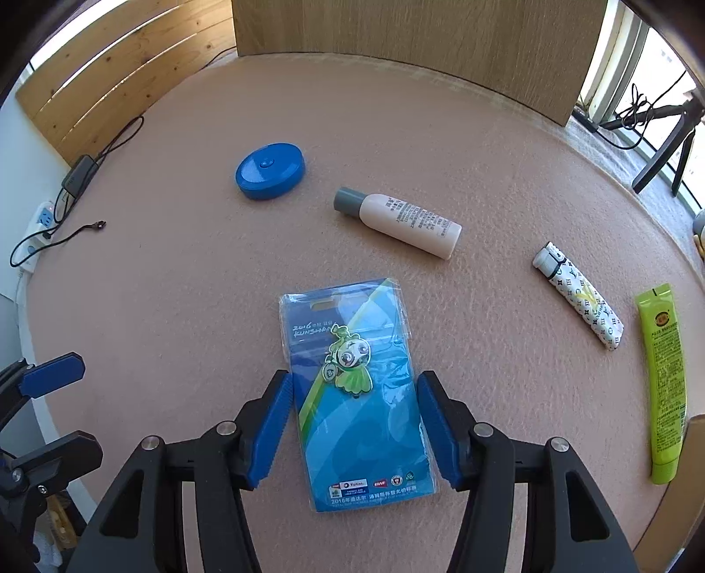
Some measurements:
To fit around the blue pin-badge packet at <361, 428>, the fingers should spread 0.054 m.
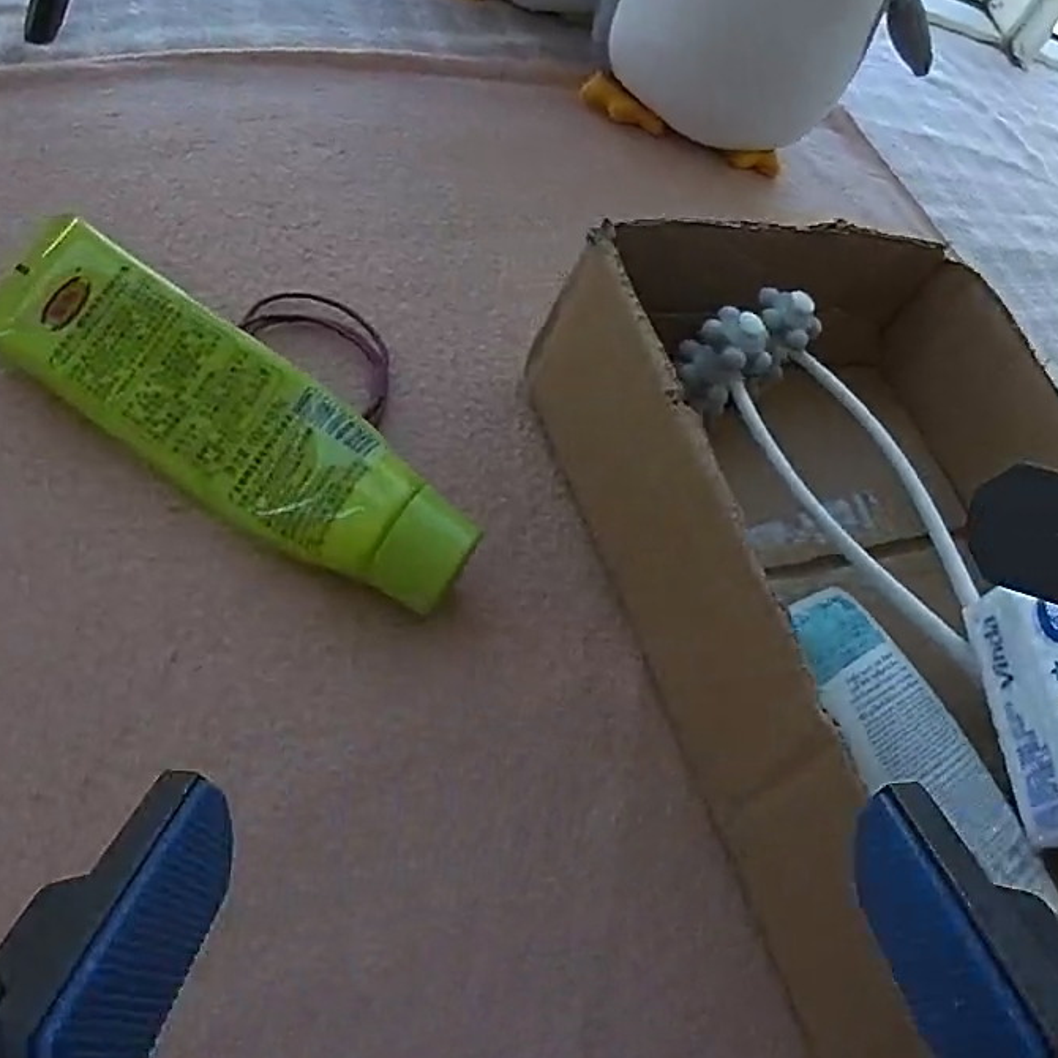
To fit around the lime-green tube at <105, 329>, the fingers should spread 0.042 m.
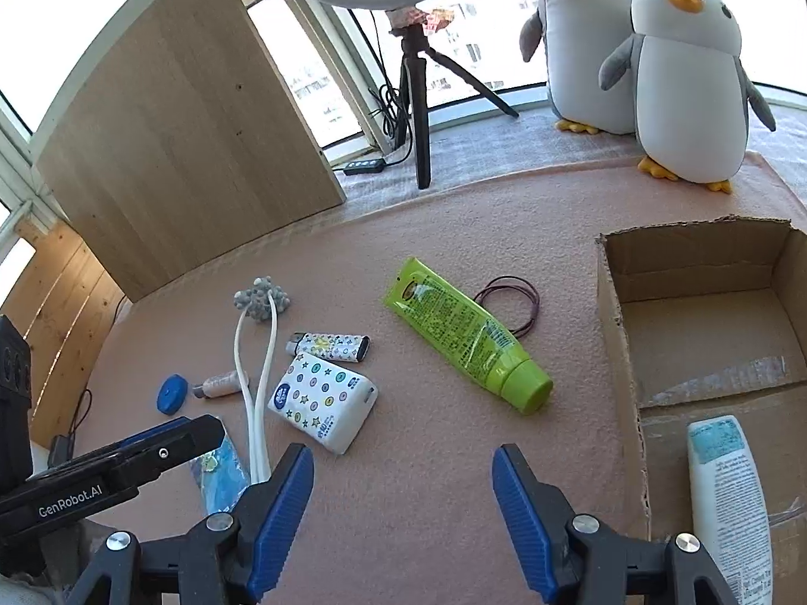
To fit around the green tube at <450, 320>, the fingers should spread 0.042 m.
